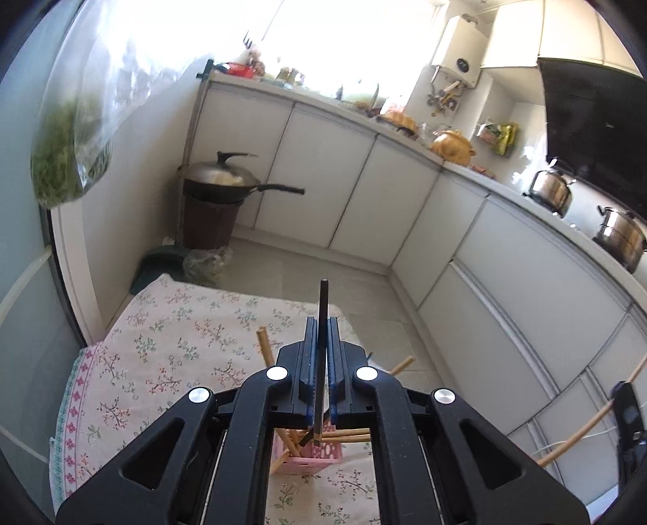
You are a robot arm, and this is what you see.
How far off is point (159, 82) from whoever took this picture, in cm?
=> 15.5
If I'm looking through this camera, how far away is point (335, 389), in cm?
=> 7.2
Under 55cm from the camera, point (156, 187)? Answer yes or no.
=> no
How far is point (379, 242) from where the picture was taken, in cm?
=> 134.7
